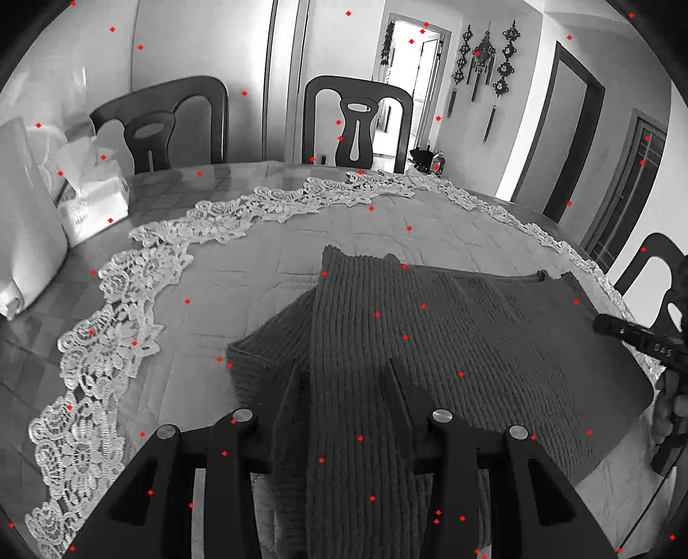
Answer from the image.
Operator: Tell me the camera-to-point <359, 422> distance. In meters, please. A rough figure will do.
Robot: Approximately 0.11 meters
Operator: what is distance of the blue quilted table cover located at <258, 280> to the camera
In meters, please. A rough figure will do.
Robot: Approximately 0.19 meters
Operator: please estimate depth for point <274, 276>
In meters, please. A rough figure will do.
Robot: Approximately 0.19 meters
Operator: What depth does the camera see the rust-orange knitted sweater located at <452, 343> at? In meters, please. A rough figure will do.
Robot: Approximately 0.14 meters
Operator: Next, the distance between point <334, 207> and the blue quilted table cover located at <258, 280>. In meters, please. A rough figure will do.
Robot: Approximately 0.13 meters
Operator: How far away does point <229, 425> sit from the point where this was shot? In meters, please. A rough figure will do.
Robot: Approximately 0.07 meters
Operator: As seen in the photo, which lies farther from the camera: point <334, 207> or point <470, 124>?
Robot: Point <470, 124>
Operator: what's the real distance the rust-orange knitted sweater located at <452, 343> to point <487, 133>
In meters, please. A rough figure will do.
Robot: Approximately 2.67 meters
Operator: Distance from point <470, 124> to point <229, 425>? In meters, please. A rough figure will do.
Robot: Approximately 3.06 meters
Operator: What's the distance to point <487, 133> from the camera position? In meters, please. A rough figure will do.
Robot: Approximately 1.87 meters
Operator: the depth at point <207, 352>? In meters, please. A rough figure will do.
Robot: Approximately 0.14 meters
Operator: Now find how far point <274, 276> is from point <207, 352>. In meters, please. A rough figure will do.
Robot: Approximately 0.08 meters
